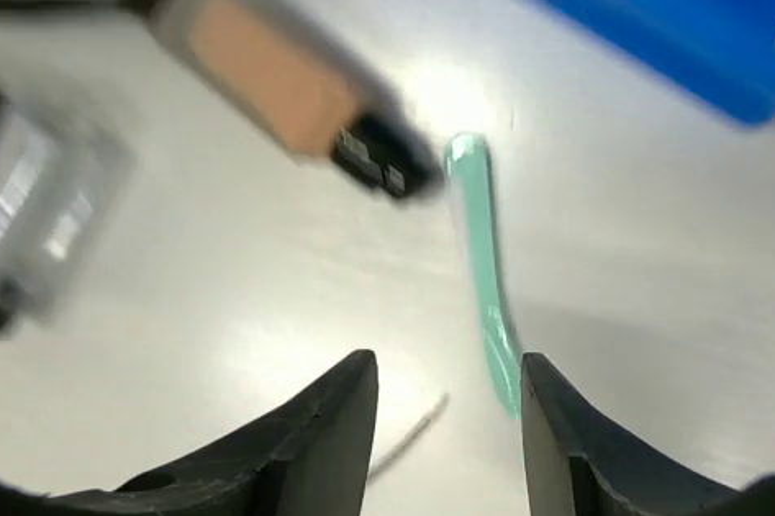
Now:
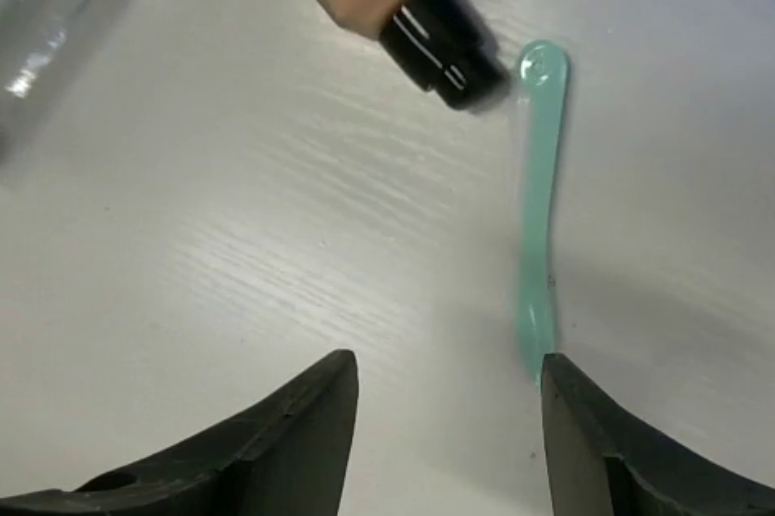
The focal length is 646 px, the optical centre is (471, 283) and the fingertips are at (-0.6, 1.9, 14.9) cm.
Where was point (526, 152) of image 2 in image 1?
[467, 227]
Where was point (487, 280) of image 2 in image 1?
[456, 338]
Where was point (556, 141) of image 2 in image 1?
[489, 213]
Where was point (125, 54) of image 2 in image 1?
[139, 212]
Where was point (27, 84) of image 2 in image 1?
[65, 249]
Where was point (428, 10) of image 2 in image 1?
[364, 134]
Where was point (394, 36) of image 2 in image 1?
[340, 158]
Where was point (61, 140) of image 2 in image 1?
[96, 286]
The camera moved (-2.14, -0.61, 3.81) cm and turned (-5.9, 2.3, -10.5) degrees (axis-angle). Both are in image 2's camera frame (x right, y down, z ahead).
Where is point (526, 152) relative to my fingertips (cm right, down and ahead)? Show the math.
Same point in image 1: (467, 227)
Lens distortion: small
With the camera's turn undone = (467, 227) rotated by (5.9, -2.3, 10.5) degrees = (458, 157)
Shift in x = 458 − 526 = -68 px
Pixels from centre = 458 − 471 = -13 px
Depth = (focal length × move right − pixels from centre × move ahead) ÷ shift = (646 × (-2.14) − (-13) × 3.81) ÷ (-68) = (-1382.44 − (-49.53)) ÷ (-68) = -1332.91 ÷ (-68) = 19.6 cm
Right of the camera = (x − centre x) × depth ÷ focal length = (526 − 471) × 19.6 ÷ 646 = 1.7 cm
Down from the camera = (y − centre y) × depth ÷ focal length = (152 − 283) × 19.6 ÷ 646 = -4.0 cm
From the fingertips = (right, down, depth) − fingertips = (1.7, -4.0, 19.6) − (-0.6, 1.9, 14.9) = (2.3, -5.9, 4.7) cm
If I closed now, would that point be between the fingertips? no
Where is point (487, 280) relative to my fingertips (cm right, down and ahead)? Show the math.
Same point in image 1: (456, 338)
Lens distortion: small
With the camera's turn undone = (456, 338) rotated by (5.9, -2.3, 10.5) degrees = (427, 266)
Shift in x = 427 − 487 = -60 px
Pixels from centre = 427 − 471 = -44 px
Depth = (focal length × move right − pixels from centre × move ahead) ÷ shift = (646 × (-2.14) − (-44) × 3.81) ÷ (-60) = (-1382.44 − (-167.64)) ÷ (-60) = -1214.8 ÷ (-60) = 20.2 cm
Right of the camera = (x − centre x) × depth ÷ focal length = (487 − 471) × 20.2 ÷ 646 = 0.5 cm
Down from the camera = (y − centre y) × depth ÷ focal length = (280 − 283) × 20.2 ÷ 646 = -0.1 cm
From the fingertips = (right, down, depth) − fingertips = (0.5, -0.1, 20.2) − (-0.6, 1.9, 14.9) = (1.1, -2.0, 5.3) cm
If I closed now, would that point be between the fingertips? no
